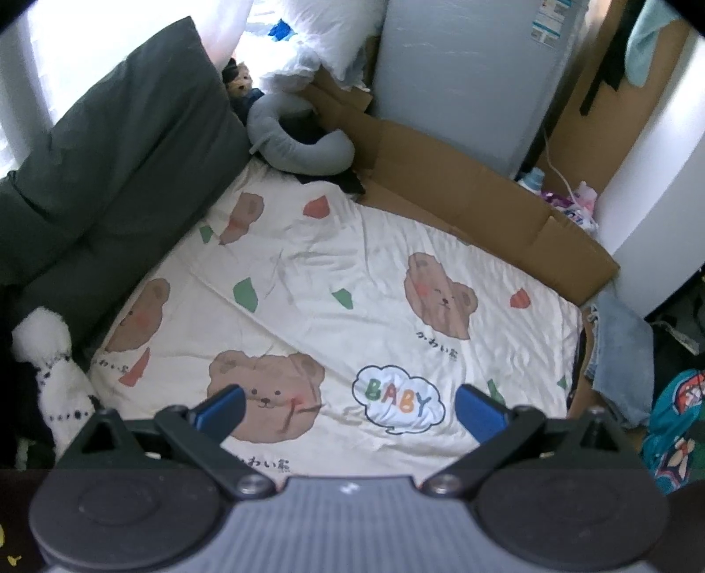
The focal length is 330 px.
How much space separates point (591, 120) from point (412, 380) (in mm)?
880

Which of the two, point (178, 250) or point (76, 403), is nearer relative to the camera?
point (76, 403)

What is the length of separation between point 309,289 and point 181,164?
0.39 metres

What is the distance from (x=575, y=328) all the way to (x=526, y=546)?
84.6cm

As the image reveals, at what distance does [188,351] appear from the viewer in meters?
0.57

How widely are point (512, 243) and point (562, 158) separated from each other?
0.36m

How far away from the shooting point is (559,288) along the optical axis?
74.0cm

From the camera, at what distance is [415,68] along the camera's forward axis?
0.62 meters

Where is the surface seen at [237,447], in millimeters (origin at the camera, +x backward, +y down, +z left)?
(-500, 224, 186)

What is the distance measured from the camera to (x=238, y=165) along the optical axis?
0.71 m

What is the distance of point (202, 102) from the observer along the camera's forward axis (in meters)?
0.55

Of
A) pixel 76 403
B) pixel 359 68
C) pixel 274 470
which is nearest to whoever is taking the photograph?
pixel 76 403

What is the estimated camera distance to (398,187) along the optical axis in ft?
2.85

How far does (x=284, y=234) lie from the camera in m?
0.70

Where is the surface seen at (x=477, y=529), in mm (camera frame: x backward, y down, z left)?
(-45, 37, -22)

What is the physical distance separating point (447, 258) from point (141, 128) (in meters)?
0.72

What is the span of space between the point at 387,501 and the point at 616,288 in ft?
2.99

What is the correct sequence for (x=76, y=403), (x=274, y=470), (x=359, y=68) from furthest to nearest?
(x=359, y=68)
(x=274, y=470)
(x=76, y=403)

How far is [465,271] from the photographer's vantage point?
72.9 cm

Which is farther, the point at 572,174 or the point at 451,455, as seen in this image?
the point at 572,174

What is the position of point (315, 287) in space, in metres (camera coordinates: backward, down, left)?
(-0.656, -0.054, 0.067)

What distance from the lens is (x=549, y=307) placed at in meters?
0.71

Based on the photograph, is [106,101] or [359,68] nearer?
[106,101]
